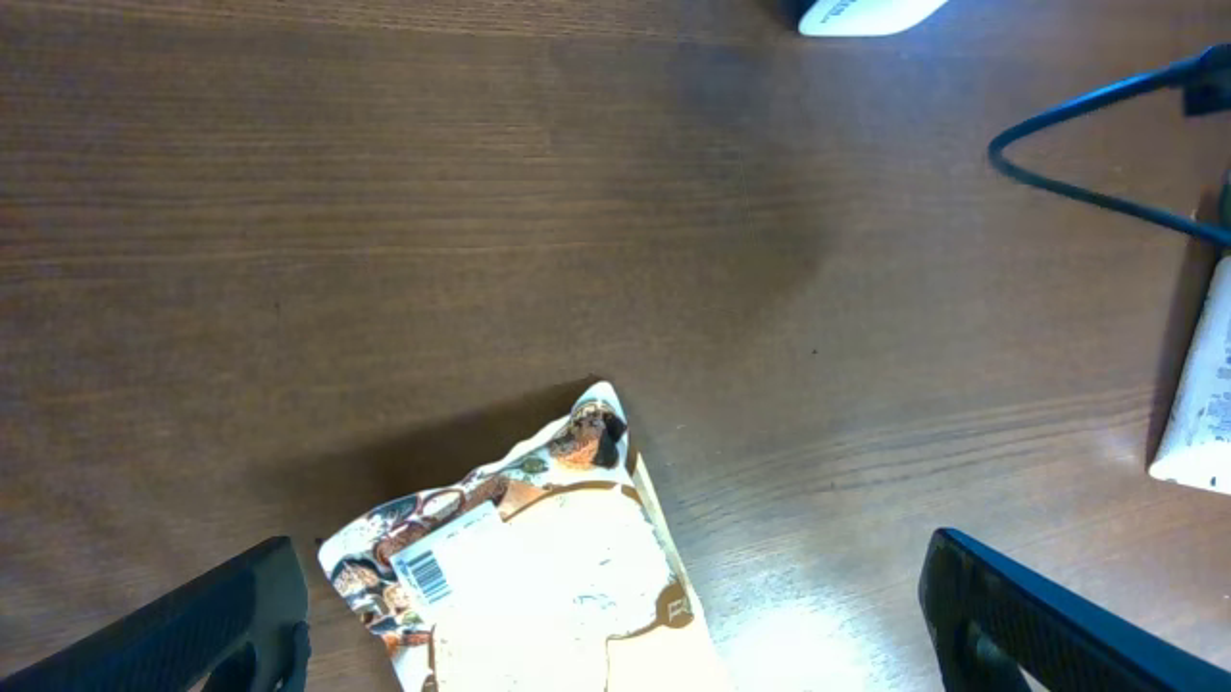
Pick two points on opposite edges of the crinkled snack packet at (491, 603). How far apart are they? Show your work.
Actual size ≈ 14.2 cm
Edges: (387, 645), (667, 533)
Size in the image = √((667 - 387)² + (645 - 533)²) = 302 px
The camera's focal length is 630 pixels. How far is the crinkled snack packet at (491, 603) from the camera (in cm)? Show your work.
Depth = focal length × actual size / size in the image = 630 × 14.2 / 302 = 29.6 cm
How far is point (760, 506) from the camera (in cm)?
36.5
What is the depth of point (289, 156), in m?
0.275
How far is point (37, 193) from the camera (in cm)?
24.4
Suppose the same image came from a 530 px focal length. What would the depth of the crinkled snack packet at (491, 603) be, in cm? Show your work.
Depth = focal length × actual size / size in the image = 530 × 14.2 / 302 = 24.9 cm
